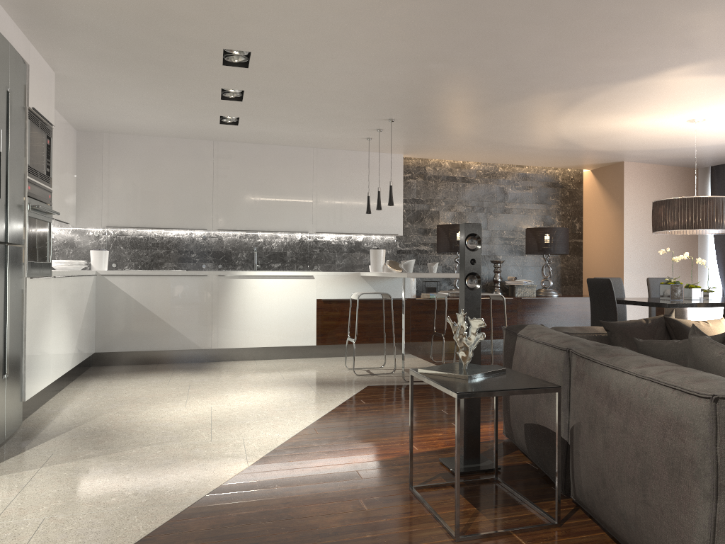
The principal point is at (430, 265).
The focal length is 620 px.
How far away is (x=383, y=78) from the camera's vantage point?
189 inches

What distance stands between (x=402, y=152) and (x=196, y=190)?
2.49 meters

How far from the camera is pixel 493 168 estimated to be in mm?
8725

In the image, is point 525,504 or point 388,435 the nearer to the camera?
point 525,504

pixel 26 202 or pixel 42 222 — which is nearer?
pixel 26 202

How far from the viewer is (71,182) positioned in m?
6.47

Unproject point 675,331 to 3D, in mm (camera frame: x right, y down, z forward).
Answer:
(1406, 375, 3578)

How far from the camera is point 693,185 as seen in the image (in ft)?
28.8

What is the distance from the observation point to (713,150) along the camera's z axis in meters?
7.52

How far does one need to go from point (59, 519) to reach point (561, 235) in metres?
6.84

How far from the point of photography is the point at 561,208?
9.07 metres

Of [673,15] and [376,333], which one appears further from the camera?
[376,333]

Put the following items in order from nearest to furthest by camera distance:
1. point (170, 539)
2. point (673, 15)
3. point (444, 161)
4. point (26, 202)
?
1. point (170, 539)
2. point (673, 15)
3. point (26, 202)
4. point (444, 161)

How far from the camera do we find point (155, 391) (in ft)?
17.0

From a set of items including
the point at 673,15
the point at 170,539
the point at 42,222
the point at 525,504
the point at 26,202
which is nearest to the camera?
the point at 170,539

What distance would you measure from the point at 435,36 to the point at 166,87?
97.2 inches

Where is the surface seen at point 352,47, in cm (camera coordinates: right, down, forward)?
(-52, -145, 413)

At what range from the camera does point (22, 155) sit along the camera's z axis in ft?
13.0

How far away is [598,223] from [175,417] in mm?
6357

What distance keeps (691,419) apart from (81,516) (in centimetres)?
238

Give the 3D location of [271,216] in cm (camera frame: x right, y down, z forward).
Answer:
(-189, -58, 737)

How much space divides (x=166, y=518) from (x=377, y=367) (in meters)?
4.05

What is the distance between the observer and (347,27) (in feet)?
12.5
